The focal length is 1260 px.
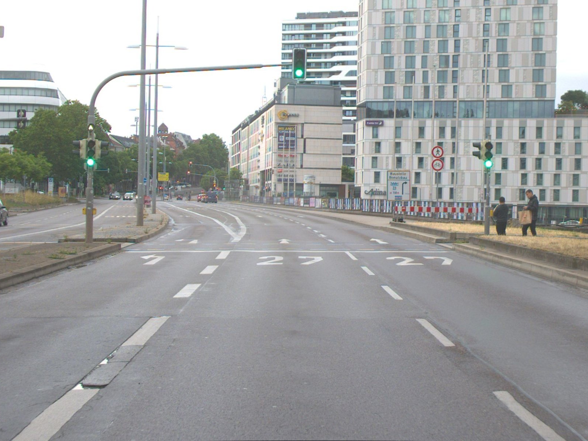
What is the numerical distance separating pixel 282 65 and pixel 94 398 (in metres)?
29.8

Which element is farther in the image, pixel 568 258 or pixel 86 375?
pixel 568 258

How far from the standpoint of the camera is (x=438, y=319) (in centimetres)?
1621

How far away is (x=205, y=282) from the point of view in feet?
74.7

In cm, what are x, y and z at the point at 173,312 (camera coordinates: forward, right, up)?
(1716, -164, -124)

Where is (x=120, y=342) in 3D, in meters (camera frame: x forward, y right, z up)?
(13.92, -1.92, -1.34)

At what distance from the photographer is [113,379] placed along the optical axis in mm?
10861

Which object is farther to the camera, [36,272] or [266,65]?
[266,65]

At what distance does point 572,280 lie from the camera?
22.9 m

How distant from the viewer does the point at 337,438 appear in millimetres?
8316

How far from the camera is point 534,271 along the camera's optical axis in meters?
26.2

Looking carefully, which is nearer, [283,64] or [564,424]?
[564,424]

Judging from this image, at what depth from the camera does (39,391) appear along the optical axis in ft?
33.8

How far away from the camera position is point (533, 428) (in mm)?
8718

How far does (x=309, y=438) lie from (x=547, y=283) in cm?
1521

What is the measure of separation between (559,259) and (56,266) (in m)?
10.4

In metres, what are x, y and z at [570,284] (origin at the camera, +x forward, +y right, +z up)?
(22.74, 5.01, -1.15)

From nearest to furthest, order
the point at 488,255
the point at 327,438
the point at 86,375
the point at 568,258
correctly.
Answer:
the point at 327,438
the point at 86,375
the point at 568,258
the point at 488,255

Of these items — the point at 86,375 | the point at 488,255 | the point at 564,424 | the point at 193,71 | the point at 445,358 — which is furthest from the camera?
the point at 193,71

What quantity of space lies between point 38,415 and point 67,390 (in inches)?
46.1

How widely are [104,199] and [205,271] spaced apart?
13255mm

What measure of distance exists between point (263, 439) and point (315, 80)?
102 feet

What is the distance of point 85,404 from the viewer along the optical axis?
964 cm
